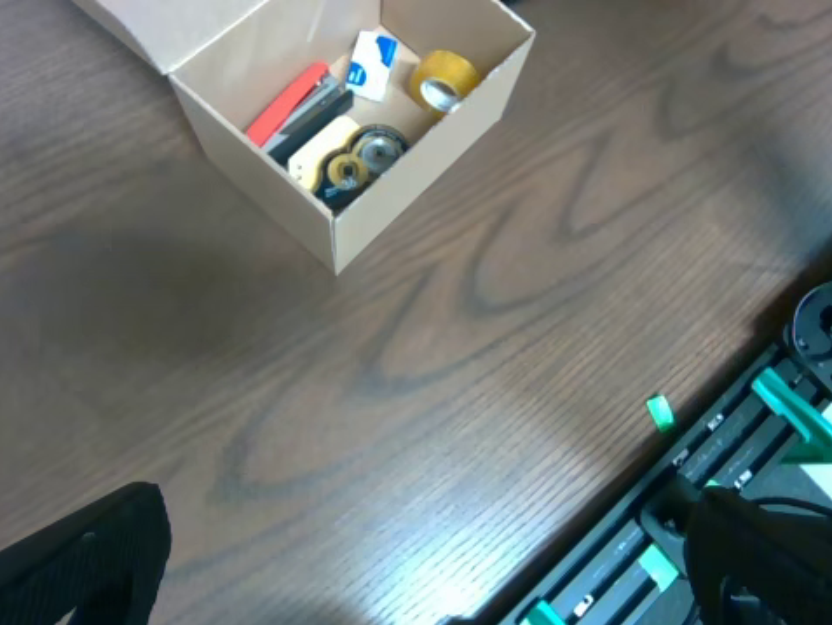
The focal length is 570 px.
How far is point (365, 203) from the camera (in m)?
0.344
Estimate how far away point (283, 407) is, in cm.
38.5
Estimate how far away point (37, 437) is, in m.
0.363
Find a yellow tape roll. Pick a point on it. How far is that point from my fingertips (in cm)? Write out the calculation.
Where the fingertips would meet: at (417, 515), depth ≈ 9.5 cm
Yellow tape roll: at (447, 77), depth ≈ 41.0 cm
Ahead = object depth − fingertip depth = 41.0 − 9.5 = 31.5 cm
Right of the fingertips ≈ 1.9 cm
Down from the fingertips ≈ -20.6 cm
Total distance = √(ahead² + right² + down²) = √(31.5² + 1.9² + (-20.6)²) = 37.7 cm
